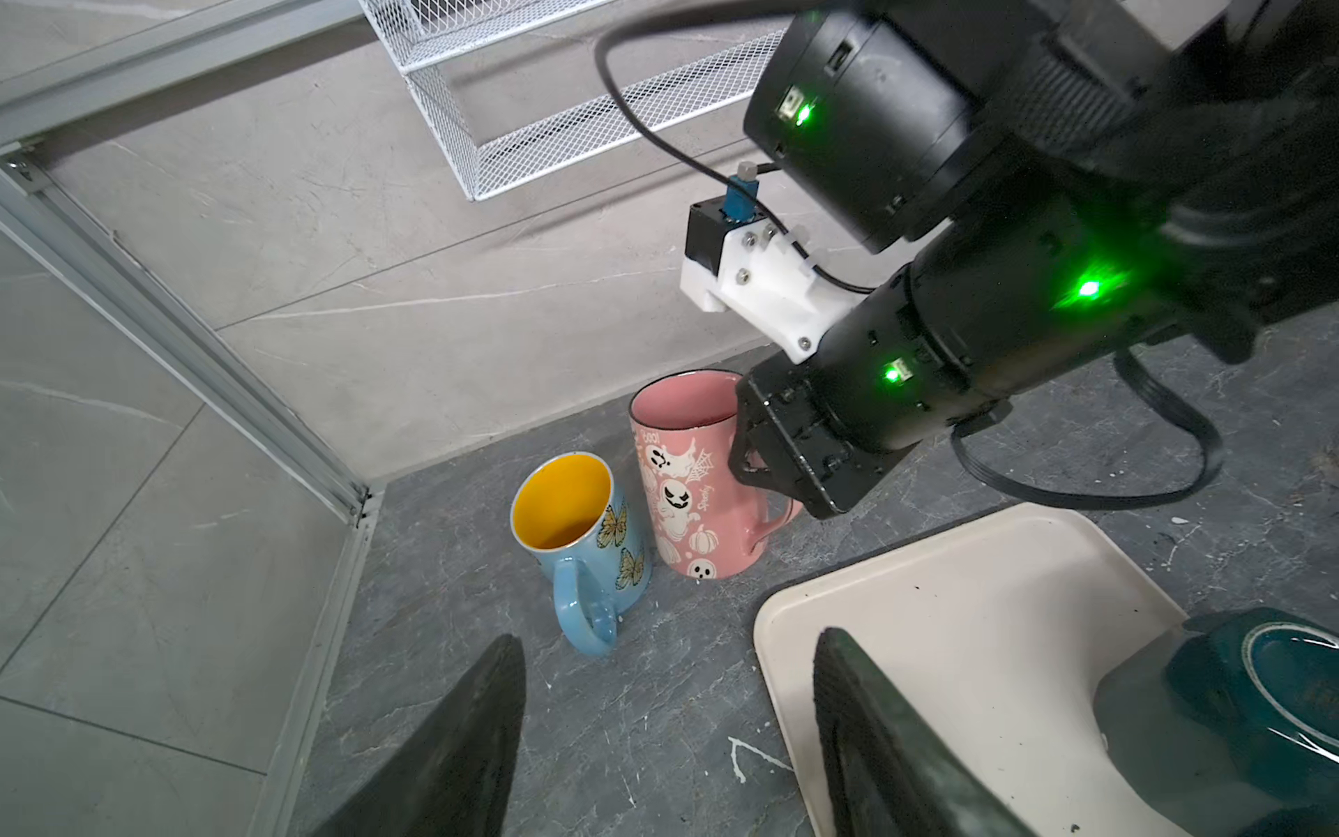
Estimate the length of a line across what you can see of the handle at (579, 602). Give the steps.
Real size ≈ 7.3 cm
Opposite edges: (558, 560), (605, 654)
Size in the image = sqrt((605 - 558)^2 + (654 - 560)^2) = 105 px
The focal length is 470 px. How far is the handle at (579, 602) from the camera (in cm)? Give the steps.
Distance from the camera = focal length * real size / size in the image = 470 * 7.3 / 105 = 32.7 cm
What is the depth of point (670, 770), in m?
0.32
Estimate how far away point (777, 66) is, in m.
0.13
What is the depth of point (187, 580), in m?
0.42
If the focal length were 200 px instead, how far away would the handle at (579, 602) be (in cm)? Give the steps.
Distance from the camera = focal length * real size / size in the image = 200 * 7.3 / 105 = 13.9 cm
